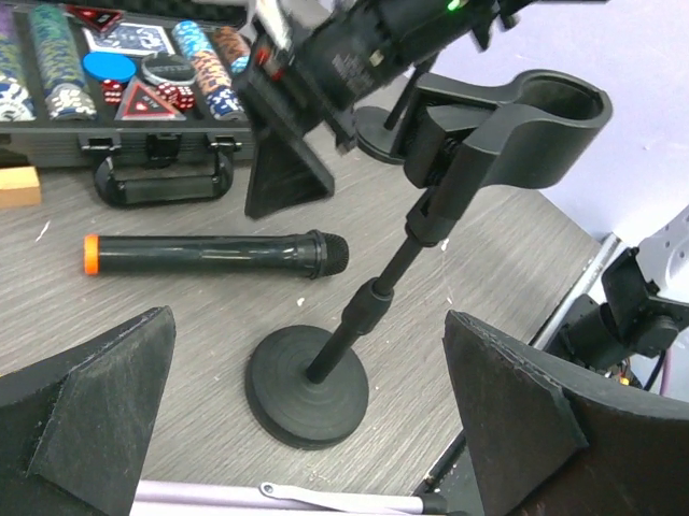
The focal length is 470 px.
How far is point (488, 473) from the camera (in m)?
0.111
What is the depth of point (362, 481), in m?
0.375
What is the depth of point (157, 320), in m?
0.134
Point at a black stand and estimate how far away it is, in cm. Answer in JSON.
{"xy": [307, 384], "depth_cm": 38.6}
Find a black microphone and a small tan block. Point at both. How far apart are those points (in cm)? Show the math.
Black microphone: at (310, 255), depth ≈ 44.8 cm
Small tan block: at (2, 187), depth ≈ 39.4 cm
Offset in the image plane ≈ 26.9 cm
Depth offset = 44.8 − 39.4 = 5.4 cm
Straight-line distance = √(offset in the image plane² + depth offset²) = √(26.9² + 5.4²) = 27.4 cm
